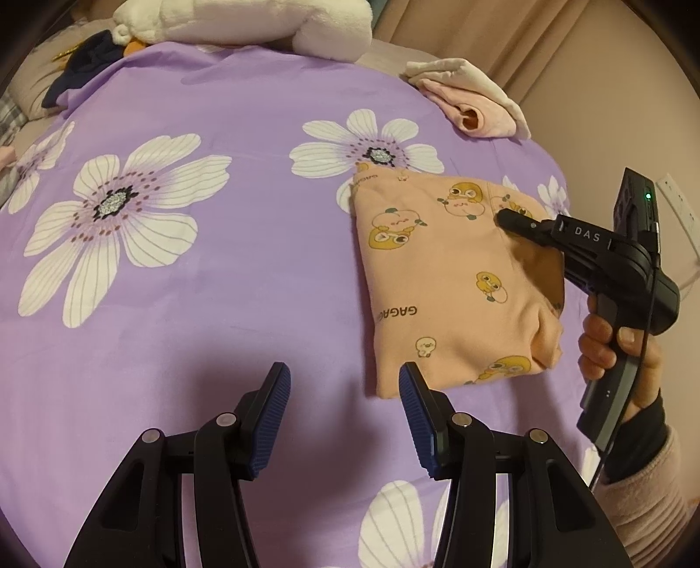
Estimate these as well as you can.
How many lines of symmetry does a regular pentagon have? Five
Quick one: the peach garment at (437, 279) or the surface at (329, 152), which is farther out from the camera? The surface at (329, 152)
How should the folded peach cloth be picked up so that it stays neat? Grip it gently through all its layers and lift it slowly so it doesn't unfold.
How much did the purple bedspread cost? The photo can't show what the bedspread cost.
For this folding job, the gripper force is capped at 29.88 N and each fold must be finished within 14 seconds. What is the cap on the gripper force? 29.88 N
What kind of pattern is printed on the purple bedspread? Large white flowers
